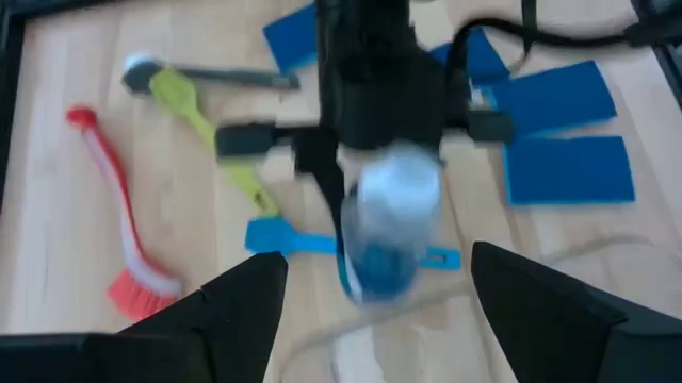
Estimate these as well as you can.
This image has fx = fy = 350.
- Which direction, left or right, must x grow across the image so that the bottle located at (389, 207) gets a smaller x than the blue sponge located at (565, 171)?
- right
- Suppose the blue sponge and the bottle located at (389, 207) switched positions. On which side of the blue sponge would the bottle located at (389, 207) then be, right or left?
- right
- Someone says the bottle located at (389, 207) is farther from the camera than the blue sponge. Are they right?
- no
